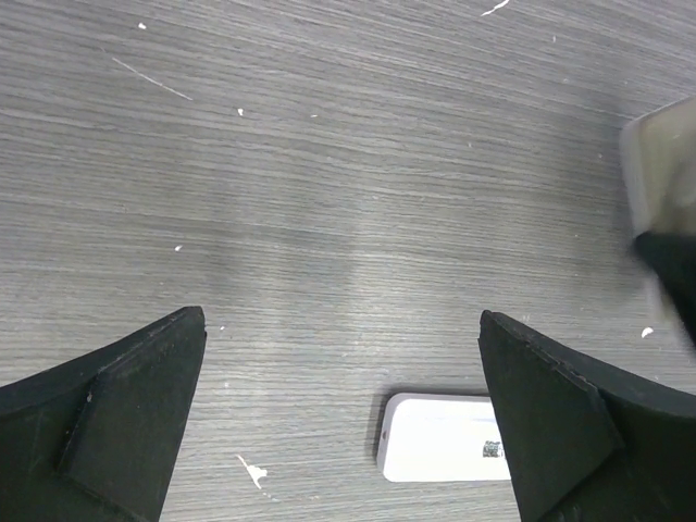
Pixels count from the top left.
Operator: Measure the spot at (647, 260) to the spot at (28, 271), straight line.
1. 11.8 centimeters 2. 52.5 centimeters 3. 19.4 centimeters 4. 31.9 centimeters
Robot: 4
Operator: Which is further into the scene, the spot at (647, 260) or the spot at (207, 38)?
1. the spot at (207, 38) 2. the spot at (647, 260)
Robot: 2
Operator: Who's closer to the camera, the spot at (280, 230) or the spot at (48, 477)?
1. the spot at (280, 230) 2. the spot at (48, 477)
Robot: 2
Operator: Between the spot at (460, 153) and the spot at (28, 271), which is further from where the shot was taken?
1. the spot at (460, 153) 2. the spot at (28, 271)
Robot: 1
Operator: Can you tell how far the spot at (264, 299) is from the camera?
1. 45.8 centimeters 2. 24.3 centimeters 3. 86.3 centimeters
Robot: 2
Operator: Work out how far the spot at (264, 299) is from the spot at (48, 477).
1. 29.0 centimeters 2. 17.2 centimeters
Robot: 2
